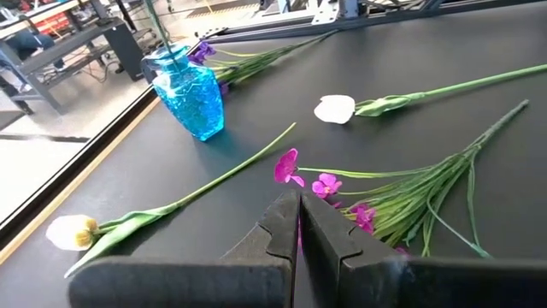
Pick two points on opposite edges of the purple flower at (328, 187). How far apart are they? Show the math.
Actual size ~ 1.9 cm
Edges: (319, 179), (334, 193)
Apparent size = sqrt((334 - 319)**2 + (193 - 179)**2) = 21 px
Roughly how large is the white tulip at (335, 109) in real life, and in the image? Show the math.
Actual size ~ 5.1 cm
Edges: (314, 109), (354, 109)
Apparent size = 354 - 314 = 40 px
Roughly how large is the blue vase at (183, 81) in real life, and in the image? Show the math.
Actual size ~ 13.4 cm
Edges: (160, 48), (219, 130)
Apparent size = sqrt((219 - 160)**2 + (130 - 48)**2) = 101 px
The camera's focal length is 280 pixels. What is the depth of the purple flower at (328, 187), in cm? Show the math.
Depth = focal length * actual size / apparent size = 280 * 1.9 / 21 = 25.3 cm
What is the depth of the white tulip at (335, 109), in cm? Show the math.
Depth = focal length * actual size / apparent size = 280 * 5.1 / 40 = 35.7 cm
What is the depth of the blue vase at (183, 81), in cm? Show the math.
Depth = focal length * actual size / apparent size = 280 * 13.4 / 101 = 37.1 cm
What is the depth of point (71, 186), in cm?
41.4
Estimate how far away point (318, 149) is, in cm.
34.7
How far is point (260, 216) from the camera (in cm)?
29.1
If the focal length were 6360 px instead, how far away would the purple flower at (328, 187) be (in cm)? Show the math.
Depth = focal length * actual size / apparent size = 6360 * 1.9 / 21 = 575.4 cm
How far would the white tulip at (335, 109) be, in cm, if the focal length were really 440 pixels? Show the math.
Depth = focal length * actual size / apparent size = 440 * 5.1 / 40 = 56.1 cm
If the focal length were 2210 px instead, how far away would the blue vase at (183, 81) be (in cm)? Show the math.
Depth = focal length * actual size / apparent size = 2210 * 13.4 / 101 = 293.2 cm
